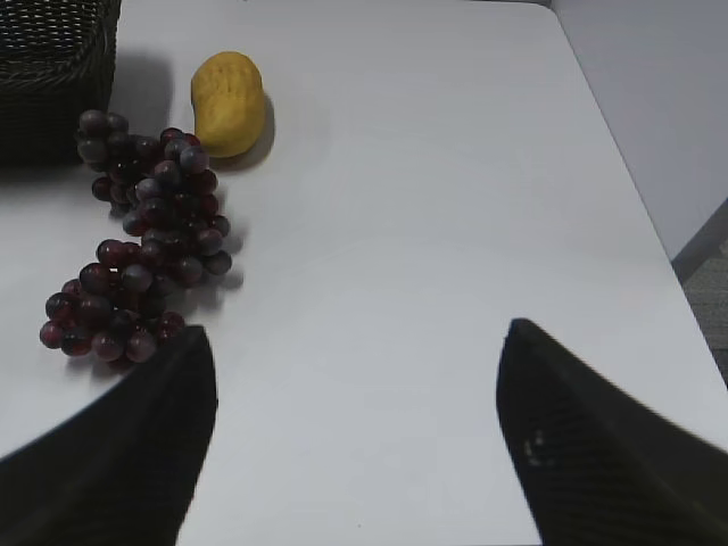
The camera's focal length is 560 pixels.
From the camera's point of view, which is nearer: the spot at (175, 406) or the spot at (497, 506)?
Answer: The spot at (175, 406).
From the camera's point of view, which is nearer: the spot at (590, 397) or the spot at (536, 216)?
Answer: The spot at (590, 397).
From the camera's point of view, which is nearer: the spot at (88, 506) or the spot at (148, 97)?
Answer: The spot at (88, 506).
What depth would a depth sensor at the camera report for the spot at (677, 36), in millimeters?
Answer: 437 millimeters.
